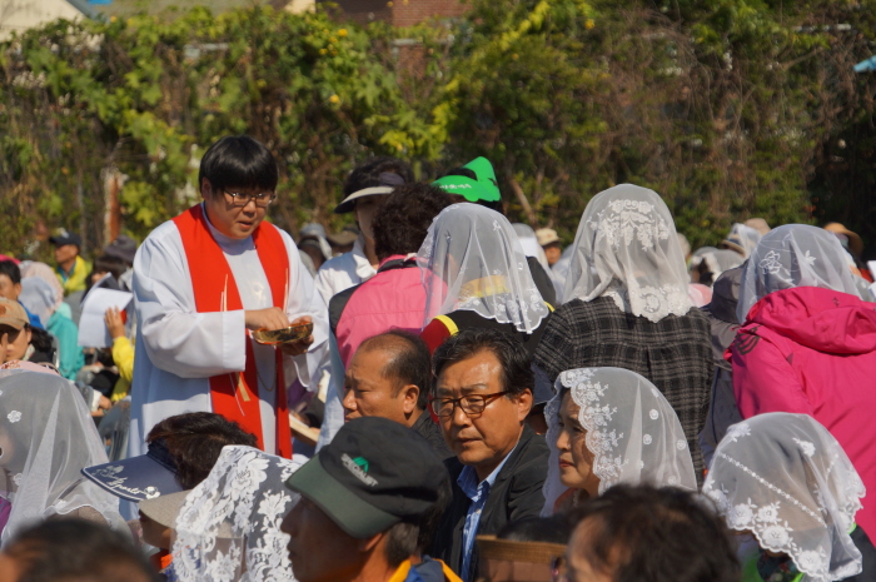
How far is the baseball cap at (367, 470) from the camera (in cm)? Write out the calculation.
Opposite edges: (332, 519), (420, 435)
Actual size ≈ 18.8 cm
Size in pixels = √((420 - 332)² + (519 - 435)²) = 122 px
Focal length ≈ 3790 px
Depth = focal length × actual size / size in pixels = 3790 × 18.8 / 122 = 584.0 cm
